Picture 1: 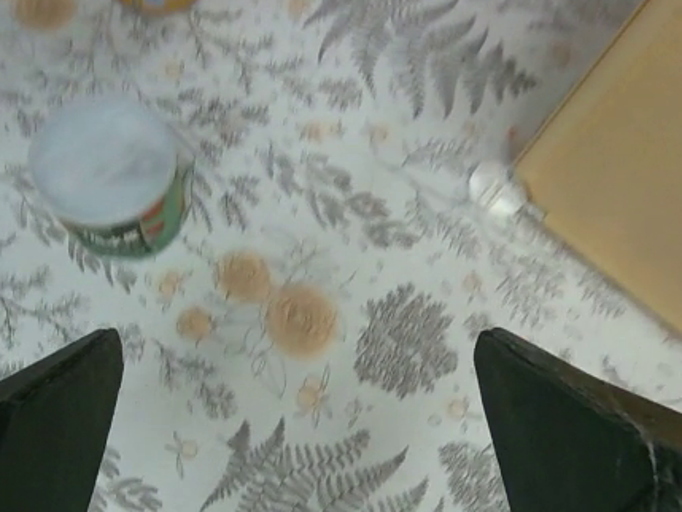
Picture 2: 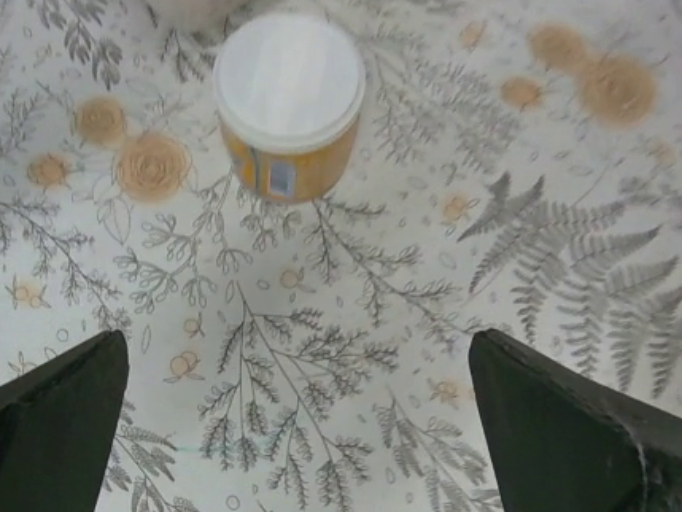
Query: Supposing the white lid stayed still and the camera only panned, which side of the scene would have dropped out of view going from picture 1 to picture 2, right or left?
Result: right
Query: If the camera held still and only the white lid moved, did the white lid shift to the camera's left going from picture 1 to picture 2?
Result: no
